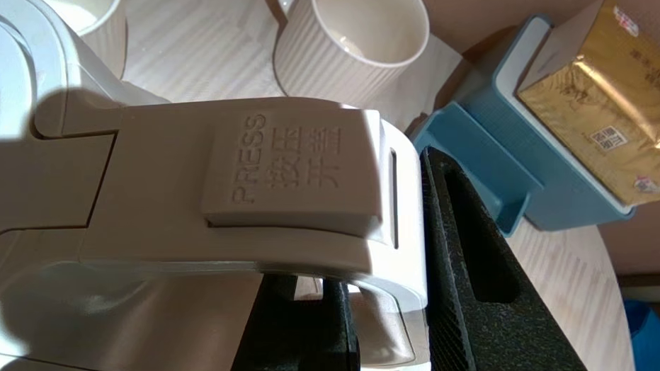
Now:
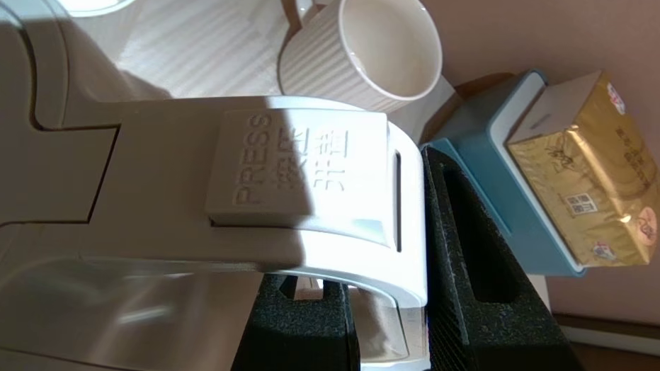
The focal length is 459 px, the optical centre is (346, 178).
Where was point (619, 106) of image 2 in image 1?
[630, 28]
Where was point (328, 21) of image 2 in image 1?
[304, 6]
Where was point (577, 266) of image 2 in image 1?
[623, 208]
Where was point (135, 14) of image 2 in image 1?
[117, 34]
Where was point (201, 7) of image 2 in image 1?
[190, 24]
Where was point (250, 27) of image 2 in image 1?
[240, 33]
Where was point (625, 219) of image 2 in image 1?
out of view
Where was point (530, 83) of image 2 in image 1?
[533, 29]
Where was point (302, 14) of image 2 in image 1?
[286, 9]
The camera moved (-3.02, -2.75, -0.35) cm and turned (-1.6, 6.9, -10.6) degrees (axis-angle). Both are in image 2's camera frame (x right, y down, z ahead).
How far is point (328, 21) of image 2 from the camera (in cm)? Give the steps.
Same point in image 1: (304, 6)
Lens distortion: small
Without the rotation = (304, 6) rotated by (1.6, -6.9, 10.6) degrees = (282, -21)
Disparity in x = 282 - 328 = -46 px
Pixels from centre = 282 - 346 = -64 px
Depth = (focal length · move right - pixels from centre · move ahead) / disparity = (459 · (-3.02) - (-64) · (-0.35)) / (-46) = (-1386.18 - 22.4) / (-46) = -1408.58 / (-46) = 30.6 cm
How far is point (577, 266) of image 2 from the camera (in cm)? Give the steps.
Same point in image 1: (623, 208)
Lens distortion: small
Without the rotation = (623, 208) rotated by (1.6, -6.9, 10.6) degrees = (544, 236)
Disparity in x = 544 - 577 = -33 px
Pixels from centre = 544 - 346 = 198 px
Depth = (focal length · move right - pixels from centre · move ahead) / disparity = (459 · (-3.02) - 198 · (-0.35)) / (-33) = (-1386.18 - (-69.3)) / (-33) = -1316.88 / (-33) = 39.9 cm
